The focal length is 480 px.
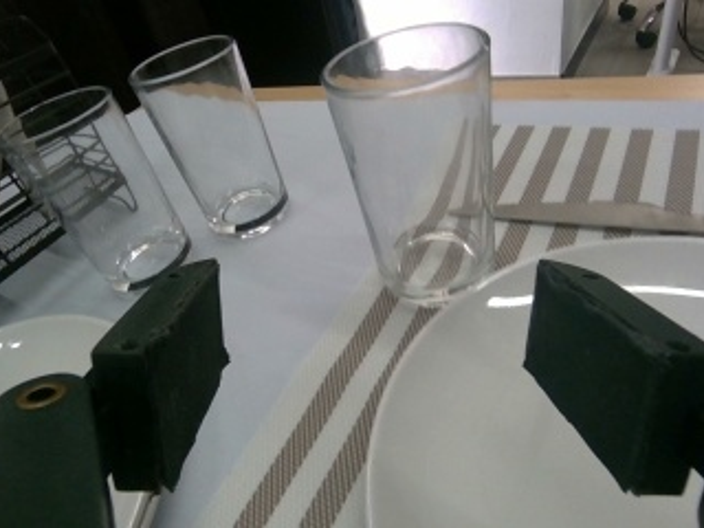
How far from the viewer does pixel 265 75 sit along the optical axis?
1.498 metres

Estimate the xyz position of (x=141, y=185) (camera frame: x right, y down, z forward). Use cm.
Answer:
(-11.4, -4.2, 25.4)

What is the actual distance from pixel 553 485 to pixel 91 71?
4.630ft

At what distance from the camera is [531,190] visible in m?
0.278

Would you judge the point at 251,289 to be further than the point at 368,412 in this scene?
Yes

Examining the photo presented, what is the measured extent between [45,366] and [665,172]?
349mm

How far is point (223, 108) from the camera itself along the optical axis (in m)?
0.256

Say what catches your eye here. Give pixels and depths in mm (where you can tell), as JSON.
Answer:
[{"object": "smaller white plate", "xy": [452, 421], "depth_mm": 181}, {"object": "knife", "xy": [641, 221], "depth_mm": 238}, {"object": "clear empty glass", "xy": [412, 155]}]

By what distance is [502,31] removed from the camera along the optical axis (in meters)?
1.622

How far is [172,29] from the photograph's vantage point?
1.369m

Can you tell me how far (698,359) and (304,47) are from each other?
1.493 meters

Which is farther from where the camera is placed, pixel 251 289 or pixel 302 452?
pixel 251 289

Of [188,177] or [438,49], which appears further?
[188,177]

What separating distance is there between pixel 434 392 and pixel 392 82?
0.426ft

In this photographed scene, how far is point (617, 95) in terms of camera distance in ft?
1.218

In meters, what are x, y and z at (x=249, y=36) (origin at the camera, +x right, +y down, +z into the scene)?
(-0.310, -0.687, 1.423)

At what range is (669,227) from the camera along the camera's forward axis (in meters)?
0.230

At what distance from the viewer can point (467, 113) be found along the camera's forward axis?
169 millimetres
